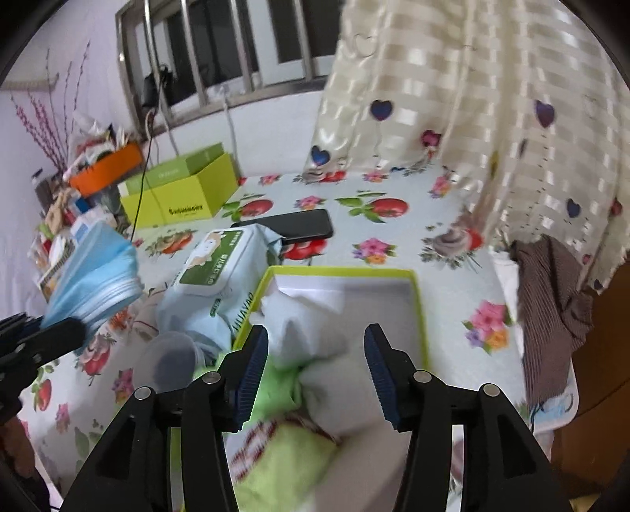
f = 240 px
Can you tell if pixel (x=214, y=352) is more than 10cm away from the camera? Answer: Yes
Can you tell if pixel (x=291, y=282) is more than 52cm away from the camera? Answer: No
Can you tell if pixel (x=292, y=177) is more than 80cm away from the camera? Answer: No
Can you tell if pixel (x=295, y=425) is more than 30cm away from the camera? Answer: No
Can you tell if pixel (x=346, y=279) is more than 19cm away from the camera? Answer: Yes
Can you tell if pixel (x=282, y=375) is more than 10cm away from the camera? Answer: Yes
